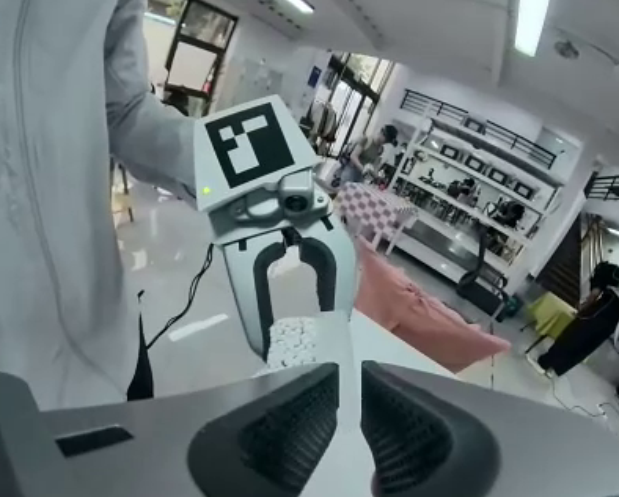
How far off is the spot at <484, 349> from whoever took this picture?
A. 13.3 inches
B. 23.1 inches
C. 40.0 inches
B

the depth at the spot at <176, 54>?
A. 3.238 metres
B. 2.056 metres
A

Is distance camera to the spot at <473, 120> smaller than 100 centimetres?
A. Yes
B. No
B

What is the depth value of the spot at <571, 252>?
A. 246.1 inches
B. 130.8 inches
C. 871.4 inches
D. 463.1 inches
B

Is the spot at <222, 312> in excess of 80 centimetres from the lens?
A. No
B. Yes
B

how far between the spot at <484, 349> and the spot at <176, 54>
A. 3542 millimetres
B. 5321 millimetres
B

